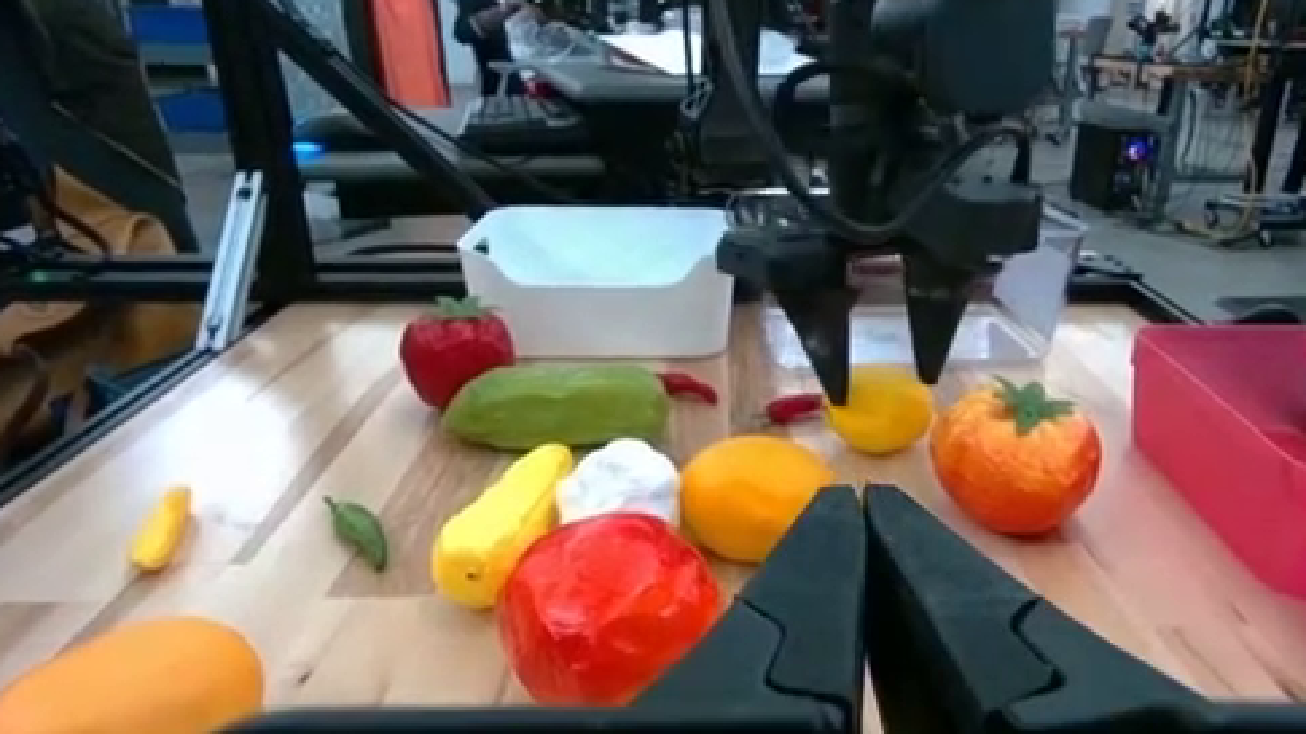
Q: If a person looks straight into the lens, is the orange tomato at <1014, 442> on their right side relative to the red pepper at <702, 396>?
A: No
Q: Trading the positions of the orange tomato at <1014, 442> and the red pepper at <702, 396>, which of them, the orange tomato at <1014, 442> or the red pepper at <702, 396>, moves to the left?
A: The orange tomato
